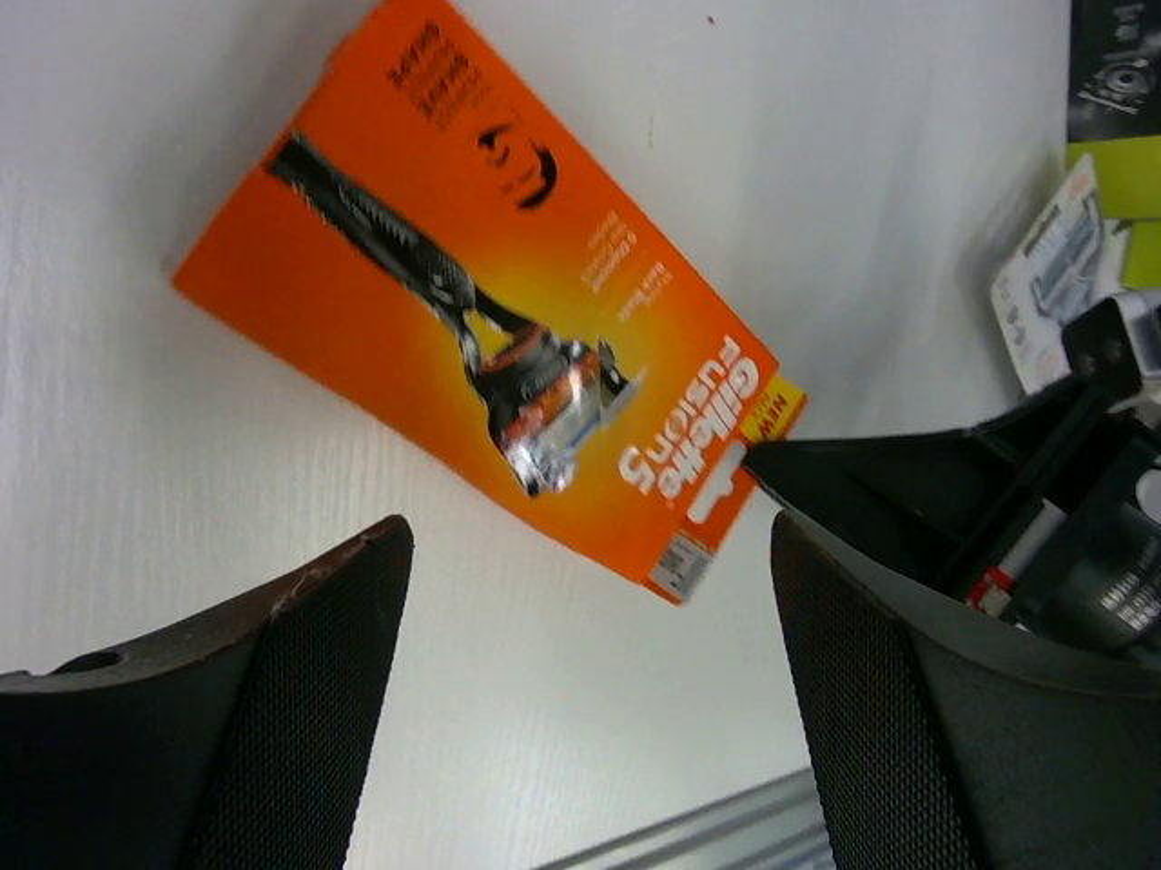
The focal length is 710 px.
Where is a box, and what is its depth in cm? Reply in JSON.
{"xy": [429, 249], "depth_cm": 19.3}
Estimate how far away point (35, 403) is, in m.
0.170
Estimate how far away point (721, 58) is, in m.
0.256
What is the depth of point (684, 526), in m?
0.260
